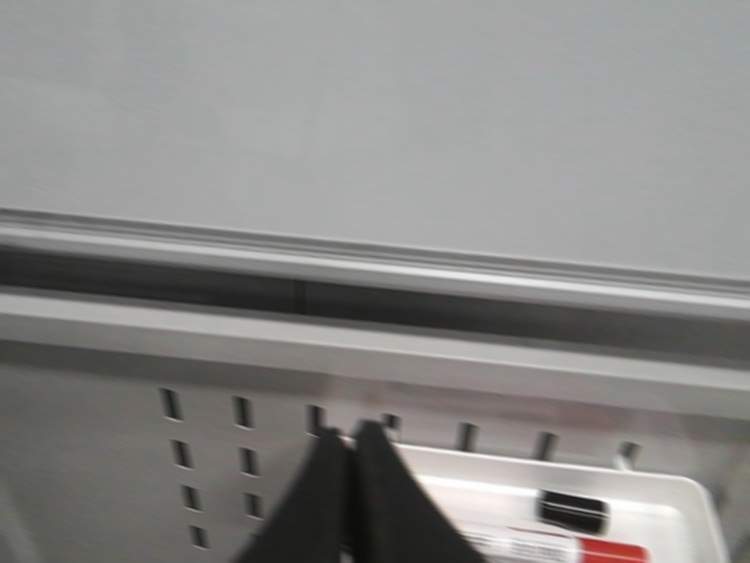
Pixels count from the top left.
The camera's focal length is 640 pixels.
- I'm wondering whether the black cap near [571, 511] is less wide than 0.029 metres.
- Yes.
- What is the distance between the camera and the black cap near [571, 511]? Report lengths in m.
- 0.339 metres.
